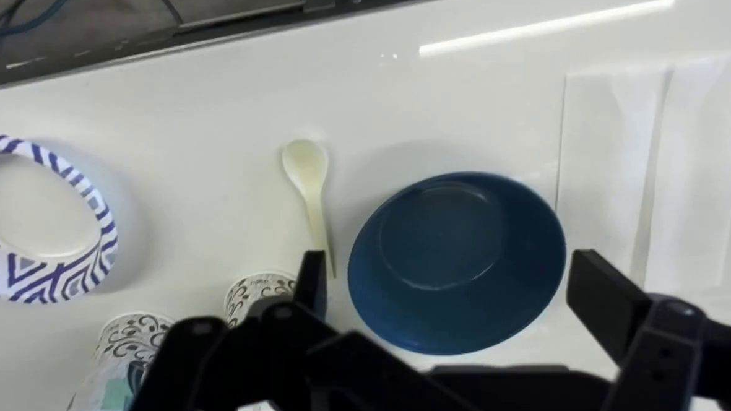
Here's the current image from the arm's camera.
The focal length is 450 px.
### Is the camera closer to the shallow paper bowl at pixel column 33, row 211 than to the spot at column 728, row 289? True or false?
True.

